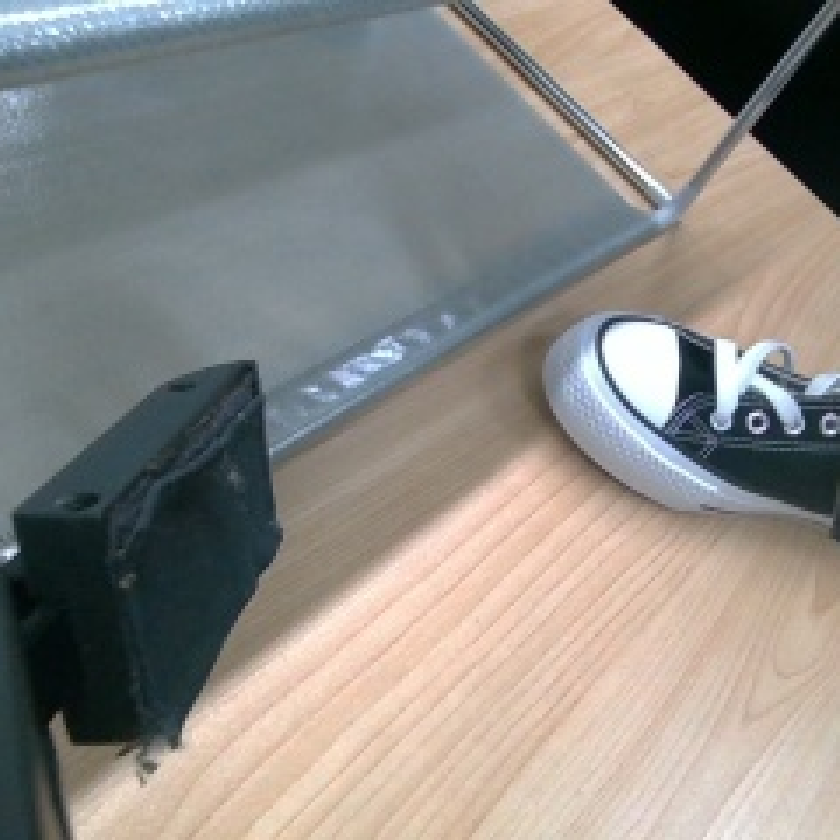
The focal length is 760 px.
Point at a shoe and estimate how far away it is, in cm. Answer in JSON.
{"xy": [698, 418], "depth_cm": 32.5}
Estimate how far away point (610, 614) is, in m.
0.315
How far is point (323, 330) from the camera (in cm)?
32.8
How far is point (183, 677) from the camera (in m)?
0.081
